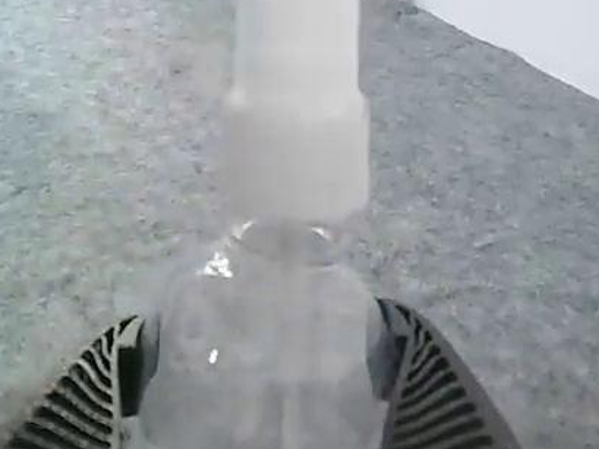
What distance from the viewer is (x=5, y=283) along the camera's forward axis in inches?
12.80

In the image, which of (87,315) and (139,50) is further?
(139,50)

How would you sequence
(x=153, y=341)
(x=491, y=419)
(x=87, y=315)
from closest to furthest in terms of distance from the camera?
1. (x=491, y=419)
2. (x=153, y=341)
3. (x=87, y=315)

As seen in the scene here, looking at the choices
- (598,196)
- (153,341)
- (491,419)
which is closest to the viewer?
(491,419)

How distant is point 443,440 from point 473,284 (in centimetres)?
28.8

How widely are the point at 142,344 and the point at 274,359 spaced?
2.4 centimetres

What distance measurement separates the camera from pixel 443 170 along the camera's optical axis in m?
0.445

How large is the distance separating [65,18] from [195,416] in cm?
47.3

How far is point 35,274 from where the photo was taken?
1.090ft

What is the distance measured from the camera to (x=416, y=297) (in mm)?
357

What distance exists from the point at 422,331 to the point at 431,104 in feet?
1.337

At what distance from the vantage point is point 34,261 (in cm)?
33.8

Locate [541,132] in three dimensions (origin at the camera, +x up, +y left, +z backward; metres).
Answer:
(0.069, -0.181, -0.496)

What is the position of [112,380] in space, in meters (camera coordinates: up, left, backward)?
(-0.025, 0.030, -0.106)

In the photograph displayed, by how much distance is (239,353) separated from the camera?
0.411 feet

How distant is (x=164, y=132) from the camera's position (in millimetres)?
432

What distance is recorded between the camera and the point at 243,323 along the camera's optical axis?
0.414ft

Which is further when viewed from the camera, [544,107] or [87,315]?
[544,107]

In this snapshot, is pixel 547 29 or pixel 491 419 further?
pixel 547 29

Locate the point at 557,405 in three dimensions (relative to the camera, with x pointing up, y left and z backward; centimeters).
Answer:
(-8.6, -12.2, -32.1)

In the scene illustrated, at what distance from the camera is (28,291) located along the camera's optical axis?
12.74 inches

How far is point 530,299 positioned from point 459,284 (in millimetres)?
40

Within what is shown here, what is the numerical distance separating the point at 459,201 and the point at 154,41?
267 mm
